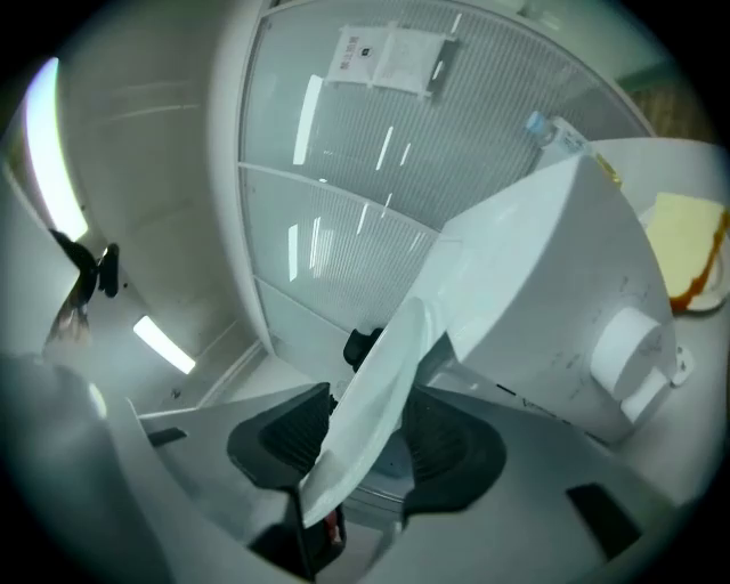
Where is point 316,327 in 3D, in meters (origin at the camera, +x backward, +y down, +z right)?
(-1.689, 0.299, -0.497)

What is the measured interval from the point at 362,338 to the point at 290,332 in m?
1.242

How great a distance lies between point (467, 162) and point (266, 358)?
3.813m

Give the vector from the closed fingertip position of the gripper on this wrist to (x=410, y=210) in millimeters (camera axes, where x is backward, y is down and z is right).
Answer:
(-612, -452, 208)

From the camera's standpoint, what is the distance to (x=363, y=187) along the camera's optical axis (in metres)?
0.732

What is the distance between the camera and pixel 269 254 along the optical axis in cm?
131.6

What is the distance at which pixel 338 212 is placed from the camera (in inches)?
33.97

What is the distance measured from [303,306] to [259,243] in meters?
0.682

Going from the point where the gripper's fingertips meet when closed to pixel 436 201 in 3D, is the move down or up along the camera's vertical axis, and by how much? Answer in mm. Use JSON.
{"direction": "up", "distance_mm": 468}

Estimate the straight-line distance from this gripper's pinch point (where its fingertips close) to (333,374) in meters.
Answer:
2.502

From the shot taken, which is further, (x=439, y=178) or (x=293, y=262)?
(x=293, y=262)

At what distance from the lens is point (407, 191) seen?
26.38 inches

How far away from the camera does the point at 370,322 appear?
4.265ft

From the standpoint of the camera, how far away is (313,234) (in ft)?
3.339

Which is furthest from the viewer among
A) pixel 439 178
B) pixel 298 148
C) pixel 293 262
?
pixel 293 262

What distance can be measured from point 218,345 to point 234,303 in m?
0.791

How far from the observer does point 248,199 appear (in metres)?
1.045

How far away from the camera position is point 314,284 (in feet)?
4.280

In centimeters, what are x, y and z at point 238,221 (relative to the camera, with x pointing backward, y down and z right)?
(-118.4, -64.2, -106.2)

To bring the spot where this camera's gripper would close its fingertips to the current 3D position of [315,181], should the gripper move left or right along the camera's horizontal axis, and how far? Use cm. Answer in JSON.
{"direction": "left", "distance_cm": 26.0}

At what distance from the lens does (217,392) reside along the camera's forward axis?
6.946 ft

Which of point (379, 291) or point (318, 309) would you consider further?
point (318, 309)

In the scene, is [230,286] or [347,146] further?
[230,286]

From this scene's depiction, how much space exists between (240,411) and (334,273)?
10.367 feet

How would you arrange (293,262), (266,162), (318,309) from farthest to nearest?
(318,309) → (293,262) → (266,162)

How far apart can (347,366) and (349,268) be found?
4.431ft

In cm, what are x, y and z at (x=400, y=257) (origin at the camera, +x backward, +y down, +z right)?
(-88.0, -21.6, 18.4)
